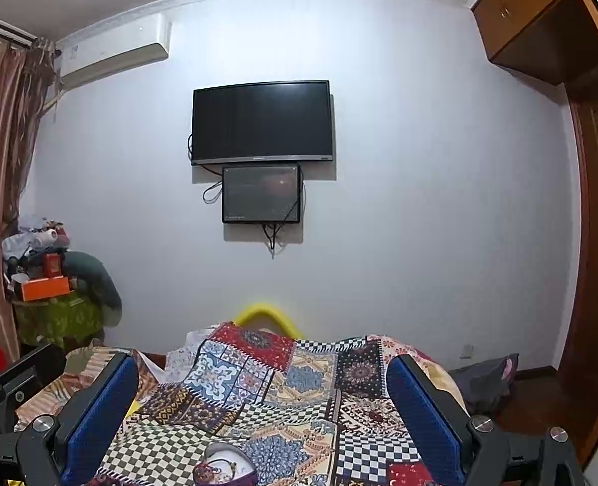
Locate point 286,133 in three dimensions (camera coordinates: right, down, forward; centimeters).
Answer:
(-5.0, -54.9, 150.5)

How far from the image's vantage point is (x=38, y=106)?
1506mm

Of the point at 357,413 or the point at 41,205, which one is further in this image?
the point at 41,205

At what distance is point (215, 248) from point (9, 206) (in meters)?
1.517

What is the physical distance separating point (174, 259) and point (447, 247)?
151.1 cm

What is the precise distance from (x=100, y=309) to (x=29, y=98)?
1626 millimetres

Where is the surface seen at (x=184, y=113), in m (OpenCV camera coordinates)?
(-0.622, -0.753, 1.584)

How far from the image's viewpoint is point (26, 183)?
1.591 metres

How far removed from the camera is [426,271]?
1.592 meters

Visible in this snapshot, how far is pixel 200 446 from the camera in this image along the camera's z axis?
455 mm

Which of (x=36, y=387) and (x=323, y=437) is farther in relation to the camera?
(x=323, y=437)

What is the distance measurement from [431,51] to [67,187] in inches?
96.42

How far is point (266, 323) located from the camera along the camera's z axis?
1607 millimetres

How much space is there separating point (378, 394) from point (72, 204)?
2022 mm

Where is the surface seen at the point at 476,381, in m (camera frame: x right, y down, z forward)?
(0.982, 0.700, 1.360)

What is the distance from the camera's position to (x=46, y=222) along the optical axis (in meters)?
1.563

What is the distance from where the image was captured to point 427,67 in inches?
59.39

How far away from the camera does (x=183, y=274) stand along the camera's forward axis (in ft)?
5.398

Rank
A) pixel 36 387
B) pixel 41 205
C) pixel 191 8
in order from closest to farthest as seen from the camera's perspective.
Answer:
1. pixel 36 387
2. pixel 191 8
3. pixel 41 205

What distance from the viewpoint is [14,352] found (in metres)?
1.180

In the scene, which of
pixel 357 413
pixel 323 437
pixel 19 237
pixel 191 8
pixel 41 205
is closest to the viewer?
pixel 323 437

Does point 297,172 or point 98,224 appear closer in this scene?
point 297,172

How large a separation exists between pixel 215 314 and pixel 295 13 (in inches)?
73.05
